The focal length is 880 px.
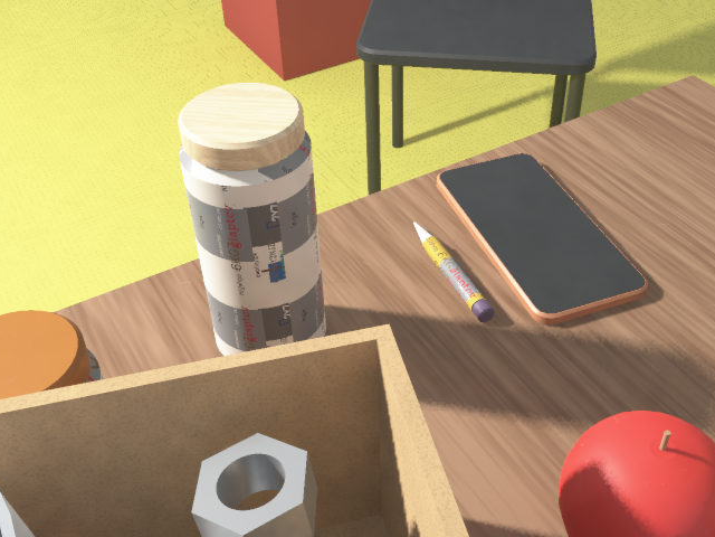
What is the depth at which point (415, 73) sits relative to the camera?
8.091ft

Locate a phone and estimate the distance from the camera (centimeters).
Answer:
(540,238), 55.3 centimeters

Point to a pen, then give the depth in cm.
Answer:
[456,275], 52.6 cm

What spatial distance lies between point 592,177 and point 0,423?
43.5cm

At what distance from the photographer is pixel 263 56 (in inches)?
99.27

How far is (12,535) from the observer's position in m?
0.227

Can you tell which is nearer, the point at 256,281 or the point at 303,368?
the point at 303,368

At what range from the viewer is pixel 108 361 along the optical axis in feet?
1.629

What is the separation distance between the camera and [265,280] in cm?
43.7

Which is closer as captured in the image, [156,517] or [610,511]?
[610,511]

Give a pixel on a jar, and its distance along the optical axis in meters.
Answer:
(254,215), 0.410 meters

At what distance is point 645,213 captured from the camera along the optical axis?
0.582 m

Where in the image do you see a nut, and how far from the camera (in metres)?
[248, 477], 0.323 metres

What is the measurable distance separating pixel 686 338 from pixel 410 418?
25.4 centimetres

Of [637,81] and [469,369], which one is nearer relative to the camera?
[469,369]

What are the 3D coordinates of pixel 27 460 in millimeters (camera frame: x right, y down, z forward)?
(-123, 72, 333)

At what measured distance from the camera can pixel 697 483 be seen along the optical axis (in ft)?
1.126

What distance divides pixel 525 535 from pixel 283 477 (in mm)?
143

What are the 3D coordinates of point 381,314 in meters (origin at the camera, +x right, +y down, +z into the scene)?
(0.014, 0.027, 0.517)

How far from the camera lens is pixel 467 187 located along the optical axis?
1.958 feet

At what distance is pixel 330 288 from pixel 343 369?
19.7cm
